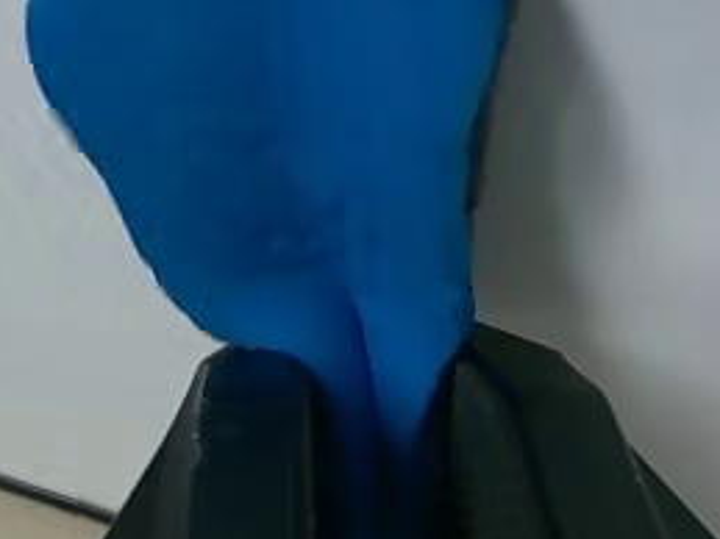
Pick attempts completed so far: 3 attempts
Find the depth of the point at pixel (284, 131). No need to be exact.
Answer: 3 in
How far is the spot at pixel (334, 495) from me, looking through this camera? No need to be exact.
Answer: 4 in
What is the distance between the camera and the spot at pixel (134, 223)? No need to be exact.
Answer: 4 in
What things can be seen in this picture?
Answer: Blue object, dark gripper fingers, whitish surface
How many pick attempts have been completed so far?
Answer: 3 attempts
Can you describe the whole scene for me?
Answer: A smooth, bright blue object sits between two dark gripper fingers and fills much of the view. Behind it is a plain whitish surface with a soft shadow on the right. A dark line and a small beige area show in the bottom left corner.
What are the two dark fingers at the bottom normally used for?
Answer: Gripping and holding objects
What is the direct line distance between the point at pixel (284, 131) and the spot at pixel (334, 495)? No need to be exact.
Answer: 1 in
